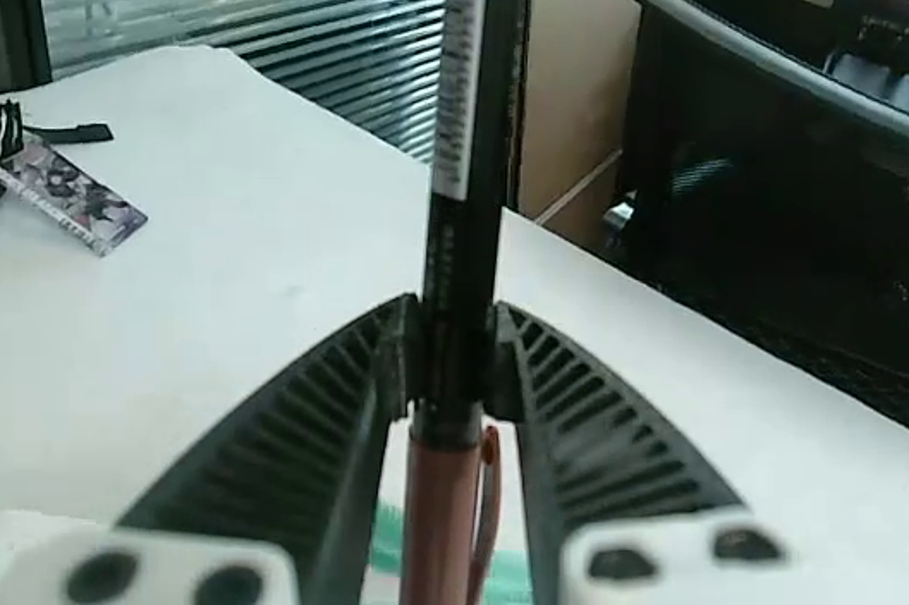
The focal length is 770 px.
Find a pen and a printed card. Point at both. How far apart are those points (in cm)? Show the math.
Pen: at (478, 38), depth ≈ 11.8 cm
Printed card: at (71, 198), depth ≈ 54.9 cm
Gap across the image ≈ 29.9 cm
Depth gap = 54.9 - 11.8 = 43.1 cm
Straight-line distance = √(gap across the image² + depth gap²) = √(29.9² + 43.1²) = 52.5 cm
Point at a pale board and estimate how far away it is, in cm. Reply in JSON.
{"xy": [593, 6], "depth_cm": 134.9}
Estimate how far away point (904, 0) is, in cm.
121.2
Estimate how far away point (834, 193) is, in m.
0.638
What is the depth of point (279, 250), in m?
0.577
